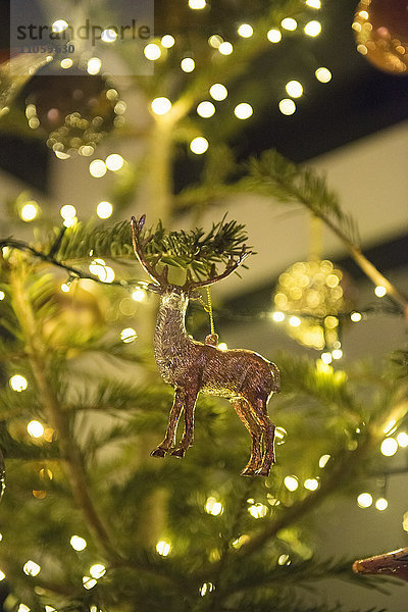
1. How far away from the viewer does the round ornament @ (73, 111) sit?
The depth is 784 millimetres.
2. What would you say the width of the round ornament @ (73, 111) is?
Around 70 millimetres, I'd say.
